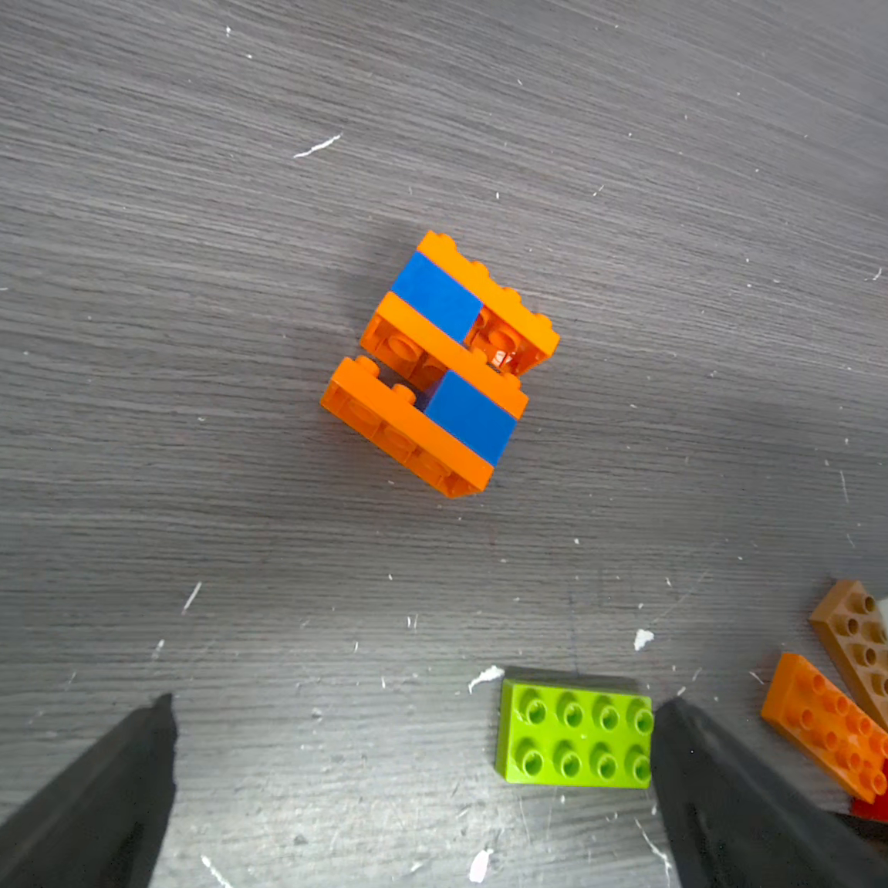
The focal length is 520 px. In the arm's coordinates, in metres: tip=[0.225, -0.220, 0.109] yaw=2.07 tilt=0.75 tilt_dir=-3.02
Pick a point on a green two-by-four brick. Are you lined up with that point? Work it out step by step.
Green two-by-four brick: pixel (574, 737)
Going straight down, the gripper lands at: (314, 660)
Gap right in the image ≈ 0.099 m
Gap up in the image ≈ -0.030 m
Image right, in the arm's axes = (cos(yaw), sin(yaw)) = (cos(2.07), sin(2.07)) = (-0.479, 0.878)
Image up, in the arm's axes = (-sin(yaw), cos(yaw)) = (-0.878, -0.479)
Move = gap right × image right + gap up × image up = 0.099 × (-0.479, 0.878) + (-0.030) × (-0.878, -0.479) = (-0.021, 0.101) m
Target = tip + move = (0.225, -0.220) + (-0.021, 0.101) = (0.204, -0.119) m
Length of the move = √((-0.021)² + 0.101²) = 0.103 m
Lined up (within 0.02 m)? 0.103 ≥ 0.02, so no
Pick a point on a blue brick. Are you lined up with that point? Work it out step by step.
Blue brick: pixel (425, 287)
Going straight down, the gripper lands at: (314, 660)
Gap right in the image ≈ 0.031 m
Gap up in the image ≈ 0.122 m
Image right, in the arm's axes = (cos(yaw), sin(yaw)) = (cos(2.07), sin(2.07)) = (-0.479, 0.878)
Image up, in the arm's axes = (-sin(yaw), cos(yaw)) = (-0.878, -0.479)
Move = gap right × image right + gap up × image up = 0.031 × (-0.479, 0.878) + 0.122 × (-0.878, -0.479) = (-0.122, -0.031) m
Target = tip + move = (0.225, -0.220) + (-0.122, -0.031) = (0.103, -0.251) m
Length of the move = √((-0.122)² + (-0.031)²) = 0.126 m
Lined up (within 0.02 m)? 0.126 ≥ 0.02, so no
